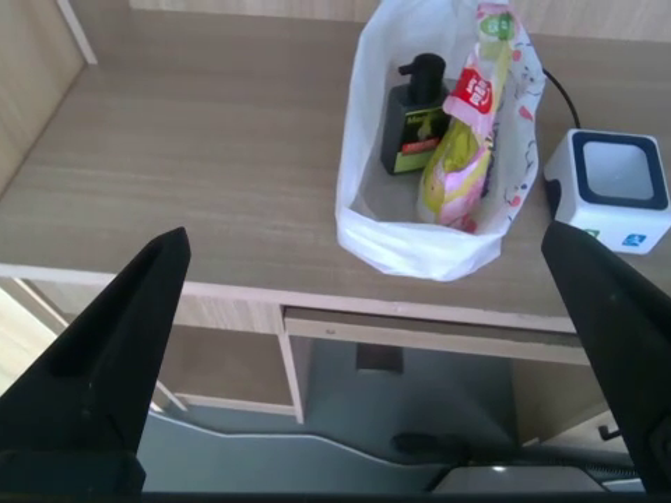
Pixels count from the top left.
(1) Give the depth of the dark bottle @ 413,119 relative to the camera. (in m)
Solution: Approx. 0.448 m.
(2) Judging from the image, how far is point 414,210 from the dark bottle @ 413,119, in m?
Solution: Approx. 0.094 m.
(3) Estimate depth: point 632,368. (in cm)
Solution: Approx. 9.4 cm.
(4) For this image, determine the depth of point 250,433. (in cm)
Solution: Approx. 100.5 cm.
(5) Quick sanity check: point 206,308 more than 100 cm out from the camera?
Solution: Nope.
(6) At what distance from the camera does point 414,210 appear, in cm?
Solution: Approx. 49.0 cm.
